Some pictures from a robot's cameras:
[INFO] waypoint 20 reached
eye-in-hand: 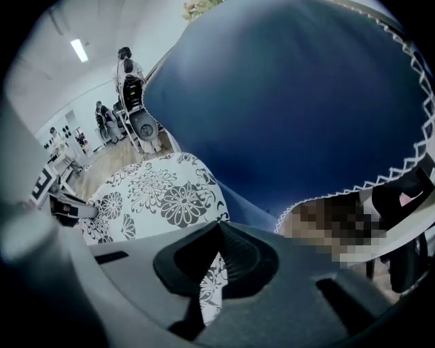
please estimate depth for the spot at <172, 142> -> Depth: 631mm.
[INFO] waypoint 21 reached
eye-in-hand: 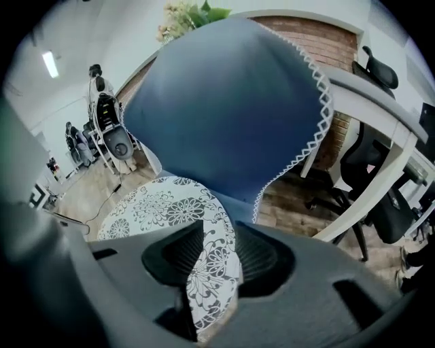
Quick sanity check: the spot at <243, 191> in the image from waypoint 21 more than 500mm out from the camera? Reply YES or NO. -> NO
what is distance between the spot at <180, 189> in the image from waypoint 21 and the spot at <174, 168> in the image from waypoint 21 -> Roughly 84mm.
